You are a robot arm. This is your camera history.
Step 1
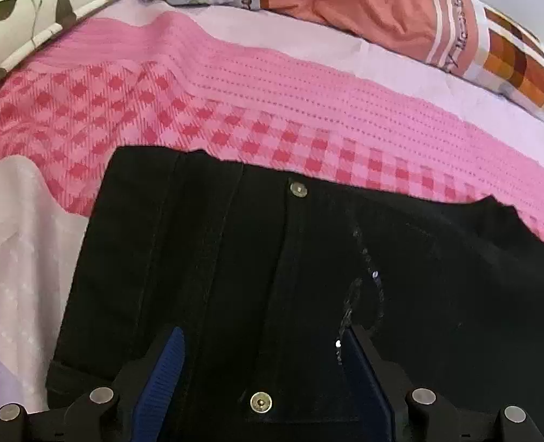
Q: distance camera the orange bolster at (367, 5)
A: About 0.413 m from the camera.
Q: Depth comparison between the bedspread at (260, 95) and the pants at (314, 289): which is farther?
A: That would be the bedspread.
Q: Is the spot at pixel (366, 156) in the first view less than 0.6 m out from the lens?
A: yes
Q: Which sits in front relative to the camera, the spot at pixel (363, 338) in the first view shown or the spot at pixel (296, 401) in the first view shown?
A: I'd say the spot at pixel (363, 338) in the first view shown.
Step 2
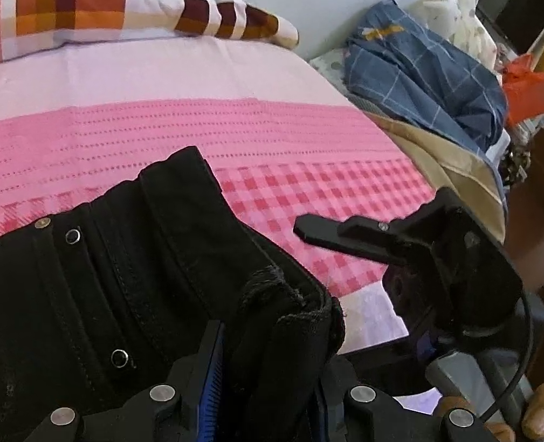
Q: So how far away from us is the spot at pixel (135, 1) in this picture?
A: Close to 0.391 m.
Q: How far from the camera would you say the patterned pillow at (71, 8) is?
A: It's about 0.328 m away.
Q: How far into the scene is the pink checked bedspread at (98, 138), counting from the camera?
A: Approximately 0.291 m.
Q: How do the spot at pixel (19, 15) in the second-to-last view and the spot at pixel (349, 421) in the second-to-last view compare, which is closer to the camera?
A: The spot at pixel (349, 421) in the second-to-last view, by the look of it.
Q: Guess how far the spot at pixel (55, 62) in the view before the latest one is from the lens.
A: Maybe 0.300 m.
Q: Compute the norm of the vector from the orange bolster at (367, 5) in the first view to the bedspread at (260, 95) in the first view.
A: I'd say 0.286 m.
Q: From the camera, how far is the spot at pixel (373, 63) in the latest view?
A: The depth is 0.727 m.
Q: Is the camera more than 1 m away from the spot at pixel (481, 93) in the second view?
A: no
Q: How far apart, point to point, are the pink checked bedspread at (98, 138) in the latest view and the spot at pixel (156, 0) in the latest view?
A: Around 0.296 m.
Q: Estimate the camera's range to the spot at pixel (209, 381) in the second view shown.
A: Around 0.078 m.
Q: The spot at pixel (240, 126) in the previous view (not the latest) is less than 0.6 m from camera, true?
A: yes
